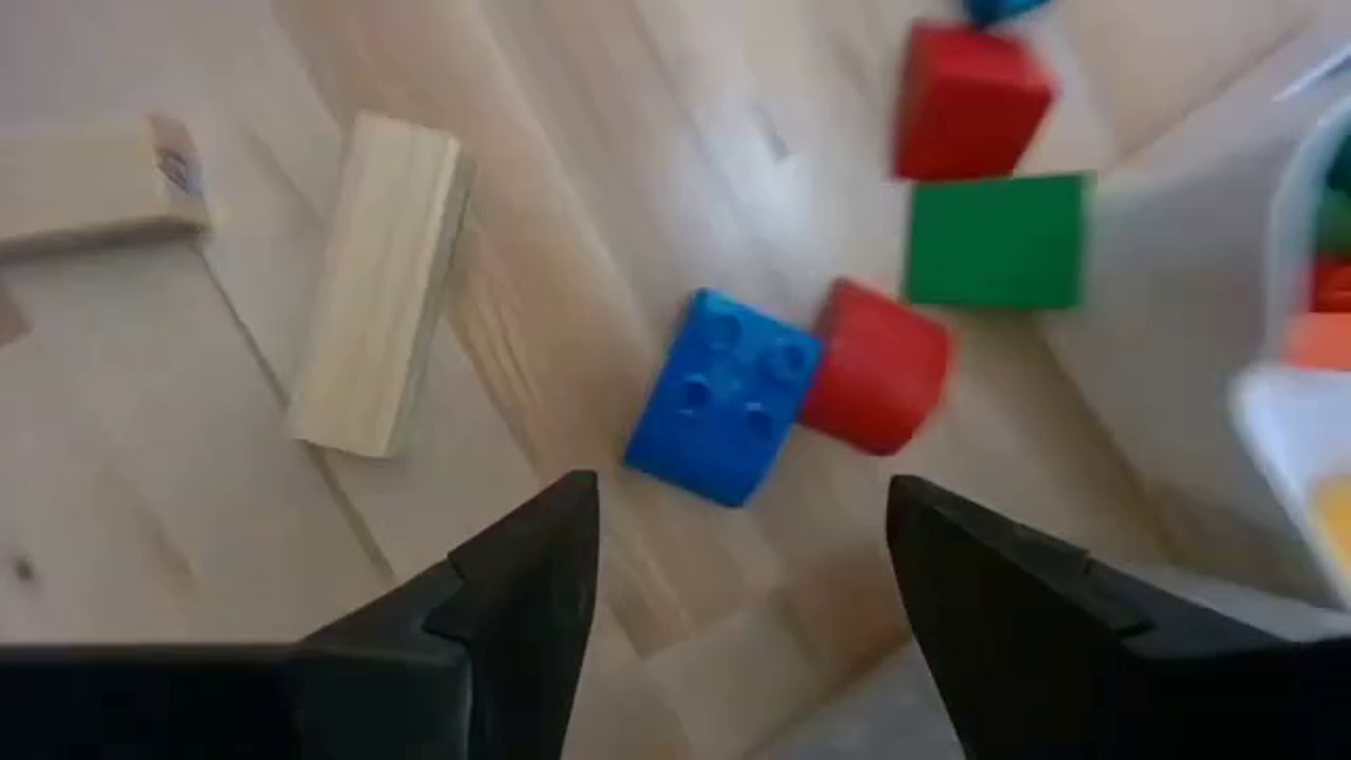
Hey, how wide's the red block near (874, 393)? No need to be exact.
3 centimeters
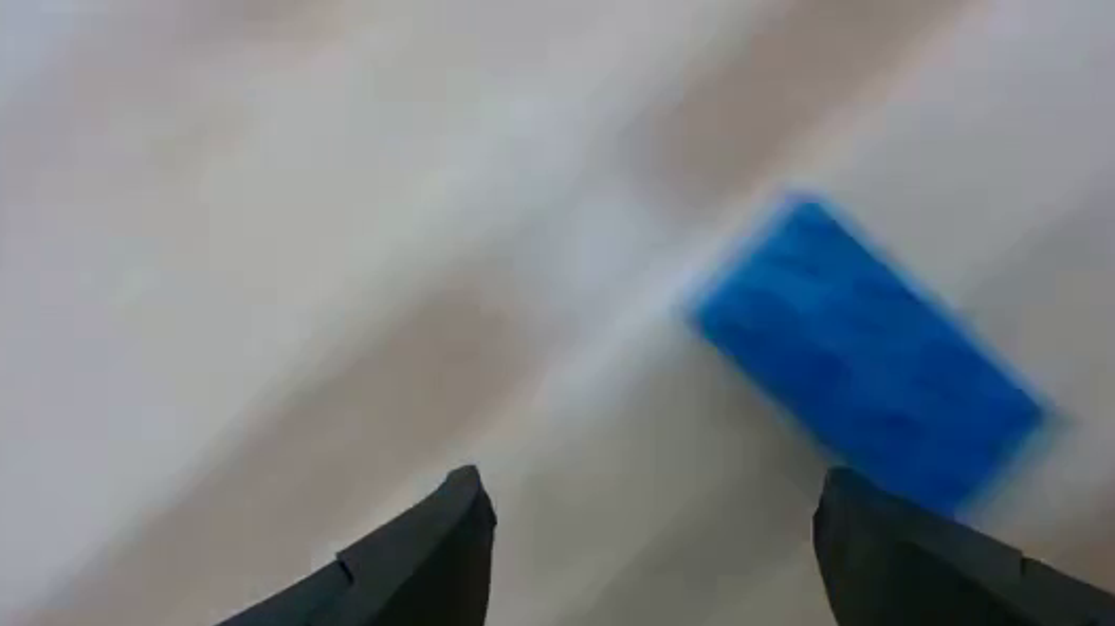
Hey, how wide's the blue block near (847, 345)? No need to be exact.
3 centimeters
